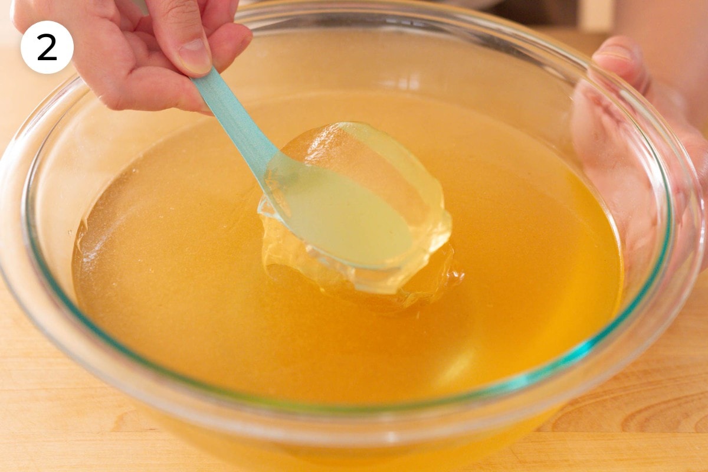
**what depth is the plastic soup spoon at (333, 192) at
Tell me briefly.**
Estimated at 41.7 centimeters.

**Please determine whether the point at (378, 219) is closer to the camera than the point at (441, 135).**
yes

**How long would a straight line from the translucent jelly chunk at (363, 241) to the plastic soup spoon at (333, 192) be? Tell me briefly.**
My estimate is 2.8 centimeters.

**Tell me the distance from the viewpoint to the spoon handle. Tell me briefly.**
It's about 43.7 centimeters away.

**How far off is the translucent jelly chunk from whoever took this picture? Tell me briefly.**
Roughly 40.3 centimeters from the viewpoint.

**How far into the scene is the point at (619, 136), counting from the camera? Tell me briefly.**
Estimated at 45.7 centimeters.

**Compute the norm of the vector from the point at (599, 231) to the spoon handle at (237, 123). Tell me briefly.**
I get 16.8 centimeters.

**What distance separates the point at (599, 231) from the camera? Tell me briefly.**
Looks like 45.0 centimeters.

